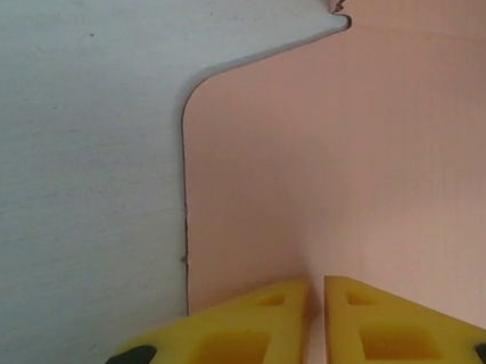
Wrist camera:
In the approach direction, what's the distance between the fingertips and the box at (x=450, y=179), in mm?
About 33 millimetres.
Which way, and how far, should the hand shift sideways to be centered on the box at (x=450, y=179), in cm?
3.8 centimetres right.
